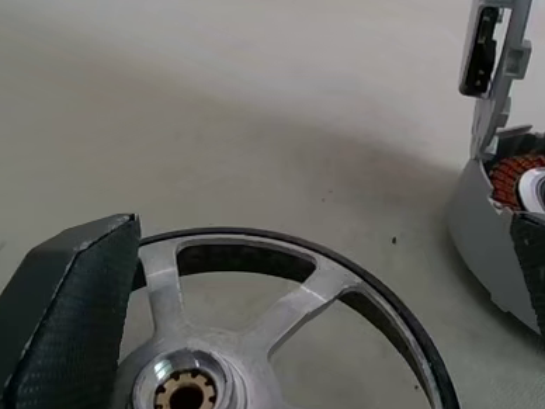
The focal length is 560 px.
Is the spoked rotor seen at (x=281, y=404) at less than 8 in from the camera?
yes
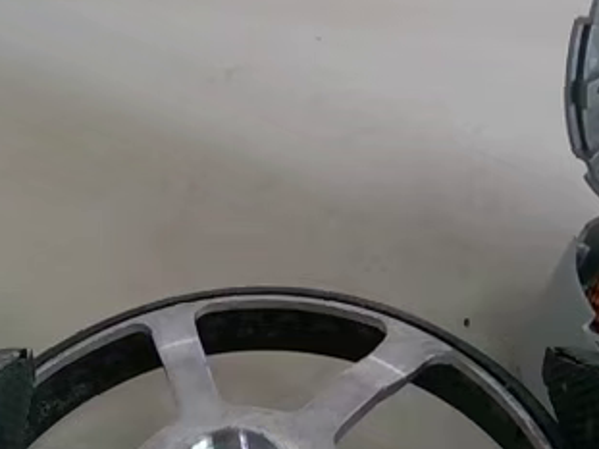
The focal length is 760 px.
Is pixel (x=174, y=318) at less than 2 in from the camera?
no
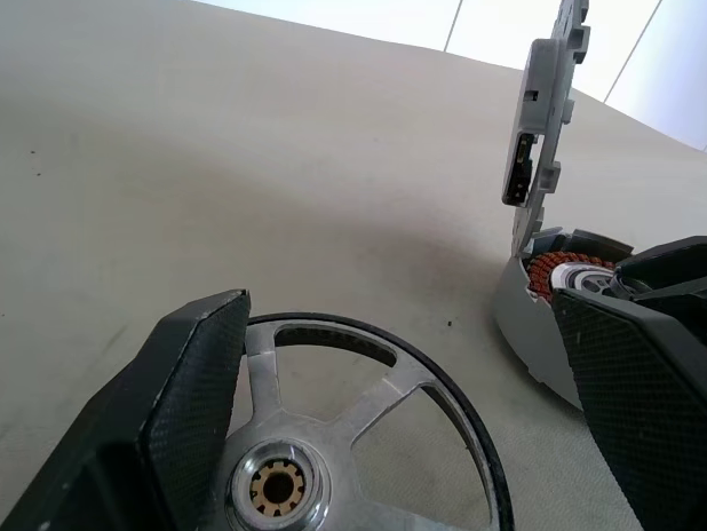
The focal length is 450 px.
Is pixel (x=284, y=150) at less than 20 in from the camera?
yes
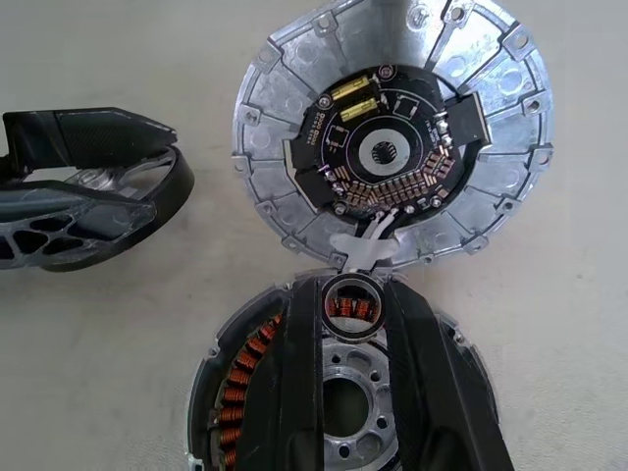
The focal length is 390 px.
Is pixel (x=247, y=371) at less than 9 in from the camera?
yes
